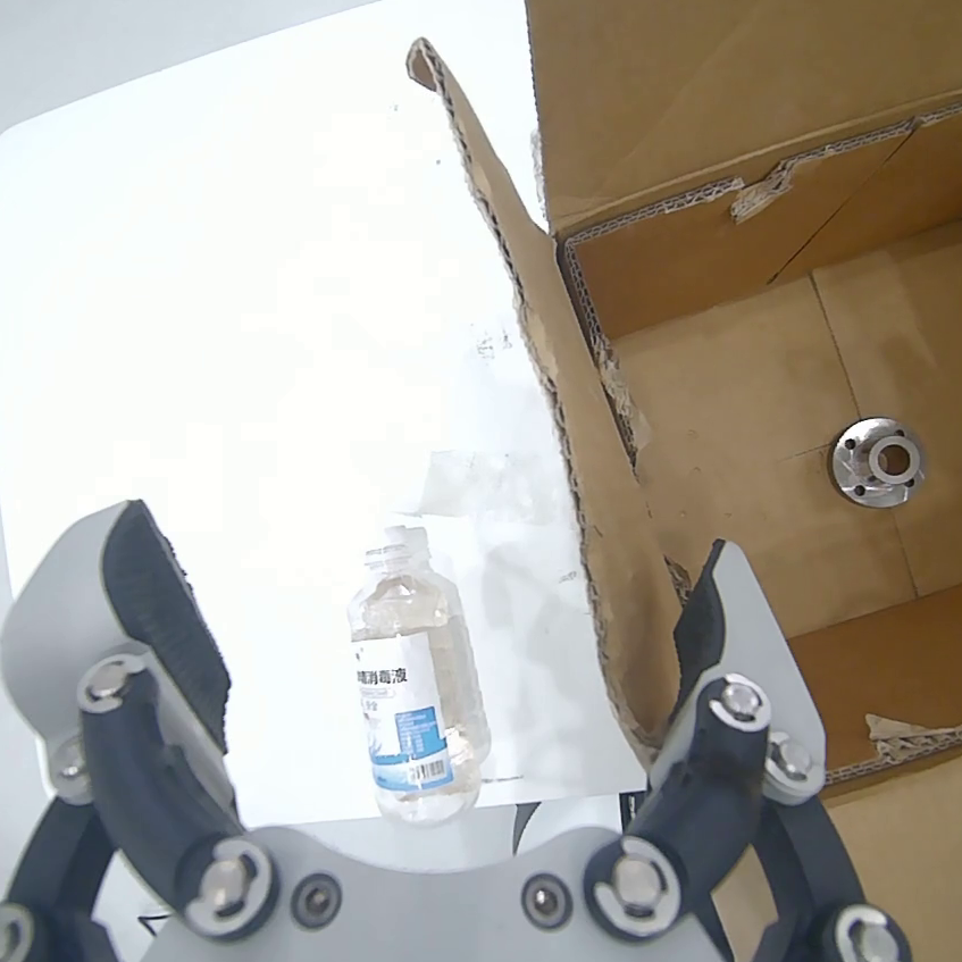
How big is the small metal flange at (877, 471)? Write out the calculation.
Physical span: about 5.6 cm
Edge pixels: (871, 418), (882, 509)
Span in the image = sqrt((882 - 871)^2 + (509 - 418)^2) = 92 px
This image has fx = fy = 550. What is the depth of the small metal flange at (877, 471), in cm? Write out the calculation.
Depth = focal length * physical span / span in the image = 550 * 5.6 / 92 = 33.5 cm
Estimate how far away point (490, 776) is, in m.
0.371
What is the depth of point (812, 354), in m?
0.340
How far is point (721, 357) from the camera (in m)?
0.349
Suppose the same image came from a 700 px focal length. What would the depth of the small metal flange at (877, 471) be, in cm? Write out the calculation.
Depth = focal length * physical span / span in the image = 700 * 5.6 / 92 = 42.6 cm
